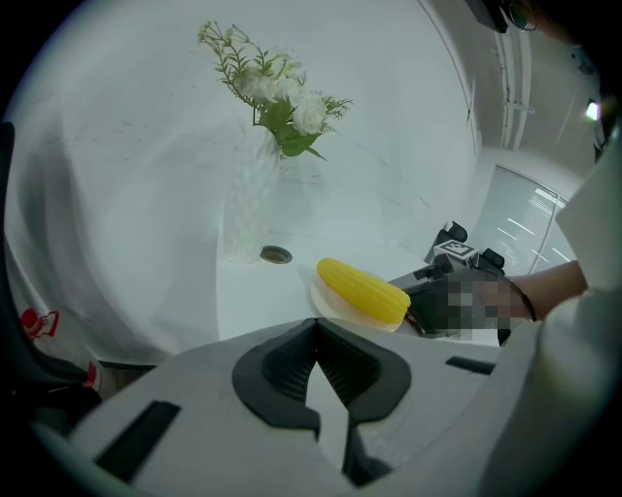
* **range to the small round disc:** 29.1 centimeters
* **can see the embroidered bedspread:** No
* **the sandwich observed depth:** Can't see any sandwich
